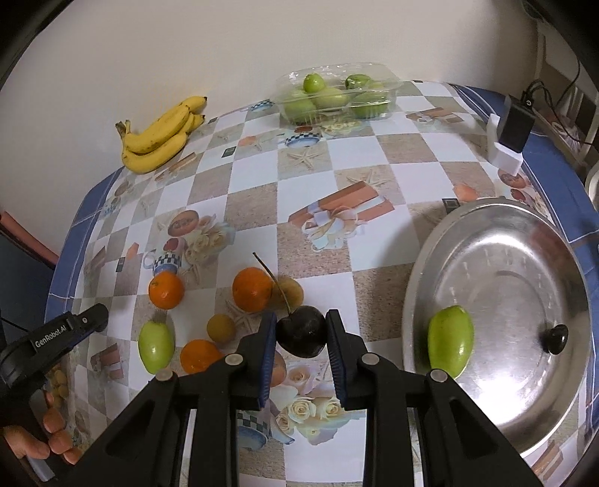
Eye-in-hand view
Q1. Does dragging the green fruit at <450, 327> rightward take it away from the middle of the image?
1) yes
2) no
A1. 1

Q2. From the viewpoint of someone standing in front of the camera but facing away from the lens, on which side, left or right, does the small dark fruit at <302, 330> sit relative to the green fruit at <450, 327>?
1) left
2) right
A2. 1

